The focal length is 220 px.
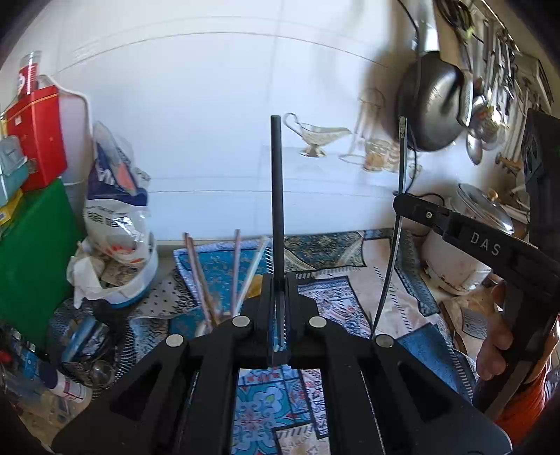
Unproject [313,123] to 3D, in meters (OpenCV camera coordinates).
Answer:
(0.059, -0.182, 0.350)

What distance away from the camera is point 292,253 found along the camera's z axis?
52.2 cm

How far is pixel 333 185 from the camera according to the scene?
441mm

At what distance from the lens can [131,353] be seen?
0.254m

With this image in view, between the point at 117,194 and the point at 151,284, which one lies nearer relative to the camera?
the point at 117,194

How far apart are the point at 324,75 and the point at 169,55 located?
259 mm

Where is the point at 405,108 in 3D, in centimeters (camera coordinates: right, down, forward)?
(22.4, -20.9, 29.6)

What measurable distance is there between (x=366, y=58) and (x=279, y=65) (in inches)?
6.39

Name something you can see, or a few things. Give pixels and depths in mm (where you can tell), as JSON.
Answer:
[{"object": "white bag", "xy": [116, 217], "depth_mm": 263}, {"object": "patterned blue cloth", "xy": [336, 298], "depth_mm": 445}, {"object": "white tiled wall", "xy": [196, 123], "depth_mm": 311}, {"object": "dark chopstick-like rod", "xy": [277, 196]}, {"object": "red tin", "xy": [35, 140]}]

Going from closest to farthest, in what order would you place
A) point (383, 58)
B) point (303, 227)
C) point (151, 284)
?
point (383, 58) < point (151, 284) < point (303, 227)

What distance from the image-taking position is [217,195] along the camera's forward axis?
1.337 ft

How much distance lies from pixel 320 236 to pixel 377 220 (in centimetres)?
17.0

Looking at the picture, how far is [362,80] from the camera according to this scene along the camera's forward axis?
0.304 m

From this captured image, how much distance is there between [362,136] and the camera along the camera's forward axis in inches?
14.90

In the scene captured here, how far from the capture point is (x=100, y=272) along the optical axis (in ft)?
0.992

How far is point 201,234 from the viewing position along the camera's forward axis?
45.8 cm

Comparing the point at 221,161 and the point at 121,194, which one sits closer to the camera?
the point at 121,194

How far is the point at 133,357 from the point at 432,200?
31.89 inches
